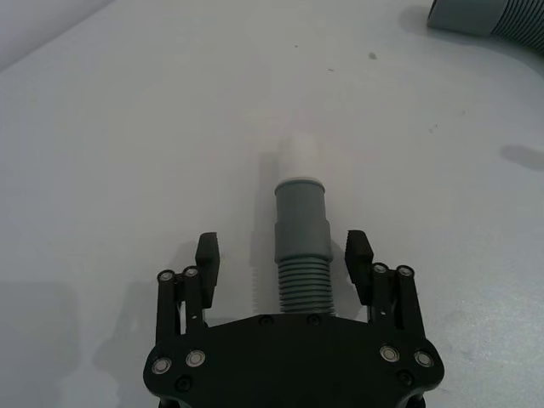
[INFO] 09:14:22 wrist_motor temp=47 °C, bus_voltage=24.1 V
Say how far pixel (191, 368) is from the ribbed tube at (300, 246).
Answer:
Roughly 7.6 centimeters in a straight line.
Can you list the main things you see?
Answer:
Black gripper, grey ribbed hoses, white surface
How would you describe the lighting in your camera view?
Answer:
Soft and slightly dim
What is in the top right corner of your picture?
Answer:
Part of a grey ribbed hose
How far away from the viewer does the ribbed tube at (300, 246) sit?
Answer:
Looks like 15.5 centimeters.
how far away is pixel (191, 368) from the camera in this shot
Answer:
Approximately 9.3 centimeters.
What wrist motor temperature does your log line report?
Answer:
The log reports a wrist motor temperature of 47 °C.
